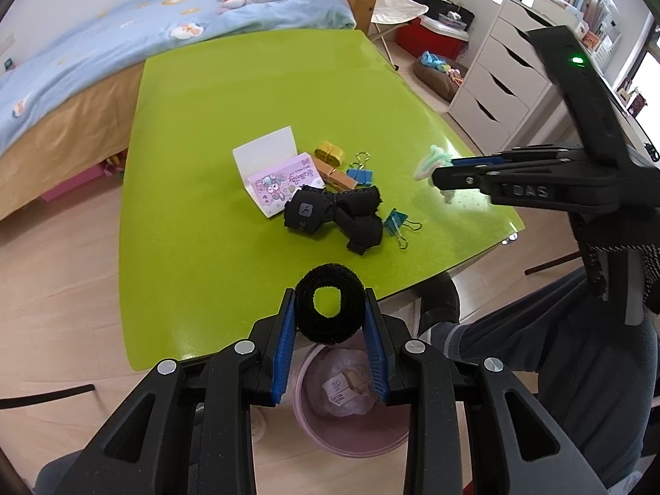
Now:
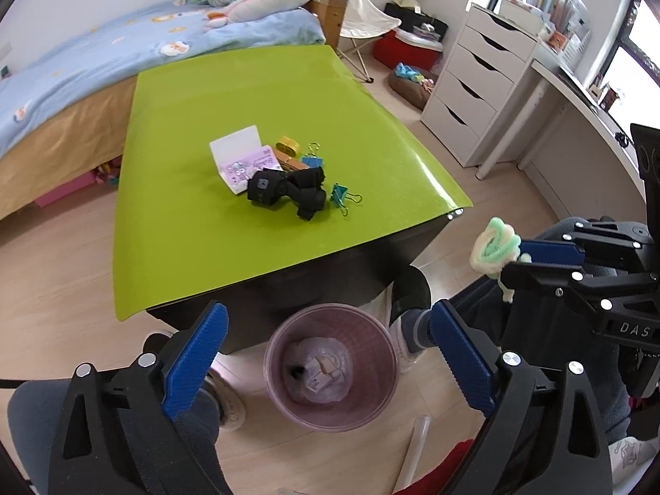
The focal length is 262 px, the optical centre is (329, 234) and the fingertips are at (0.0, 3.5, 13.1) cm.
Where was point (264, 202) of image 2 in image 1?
[306, 231]
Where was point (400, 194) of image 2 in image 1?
[459, 217]
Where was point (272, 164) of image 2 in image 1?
[311, 177]
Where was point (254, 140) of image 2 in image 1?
[289, 146]
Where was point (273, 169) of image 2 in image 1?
[315, 186]
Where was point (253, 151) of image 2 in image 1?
[288, 161]
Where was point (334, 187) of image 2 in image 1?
[392, 213]
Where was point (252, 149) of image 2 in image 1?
[286, 158]
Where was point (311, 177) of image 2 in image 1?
[367, 203]
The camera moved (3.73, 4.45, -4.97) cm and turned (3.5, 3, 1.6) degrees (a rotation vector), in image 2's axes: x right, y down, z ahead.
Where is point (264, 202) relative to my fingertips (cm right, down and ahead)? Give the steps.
Same point in image 1: (306, 231)
Lens distortion: small
Without the rotation = (306, 231) rotated by (-3.5, -3, -1.6) degrees = (292, 248)
Disparity in y = 248 - 202 = 46 px
Pixels from centre = 248 - 234 = 14 px
Depth = (focal length * move down - pixels from centre * move ahead) / disparity = (262 * 4.45 - 14 * (-4.97)) / 46 = (1165.9 - (-69.58)) / 46 = 1235.48 / 46 = 26.9 cm
Right of the camera = (x - centre x) * depth / focal length = (264 - 329) * 26.9 / 262 = -6.7 cm
Down from the camera = (y - centre y) * depth / focal length = (202 - 234) * 26.9 / 262 = -3.3 cm
Offset = (right, down, depth) - fingertips = (-6.7, -3.3, 26.9) - (0.0, 3.5, 13.1) = (-6.7, -6.8, 13.8) cm
Between the fingers? no
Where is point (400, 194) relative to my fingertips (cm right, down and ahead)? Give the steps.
Same point in image 1: (459, 217)
Lens distortion: too large to triangulate
Estimated depth ~ 32.2 cm
Right of the camera ~ 9.1 cm
Down from the camera ~ -5.1 cm
Offset = (right, down, depth) - fingertips = (9.1, -5.1, 32.2) - (0.0, 3.5, 13.1) = (9.1, -8.6, 19.1) cm
Between the fingers? no
